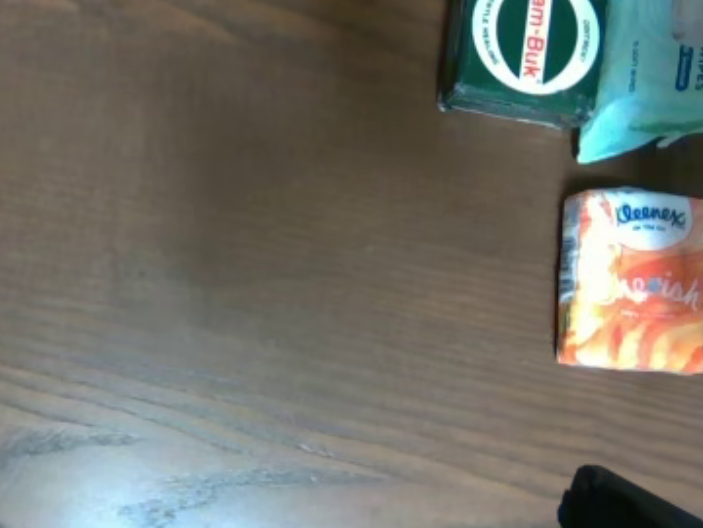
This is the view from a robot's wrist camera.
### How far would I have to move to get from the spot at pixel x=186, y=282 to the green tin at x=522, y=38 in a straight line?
0.176 meters

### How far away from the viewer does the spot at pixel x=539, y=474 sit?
0.292 meters

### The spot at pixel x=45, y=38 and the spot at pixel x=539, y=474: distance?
0.295 meters

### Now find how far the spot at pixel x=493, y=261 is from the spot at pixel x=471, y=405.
0.065 meters

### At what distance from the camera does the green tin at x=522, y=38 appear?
0.281 meters

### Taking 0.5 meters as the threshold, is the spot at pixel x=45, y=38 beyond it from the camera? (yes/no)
no

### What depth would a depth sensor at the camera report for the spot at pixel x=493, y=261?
0.298 meters

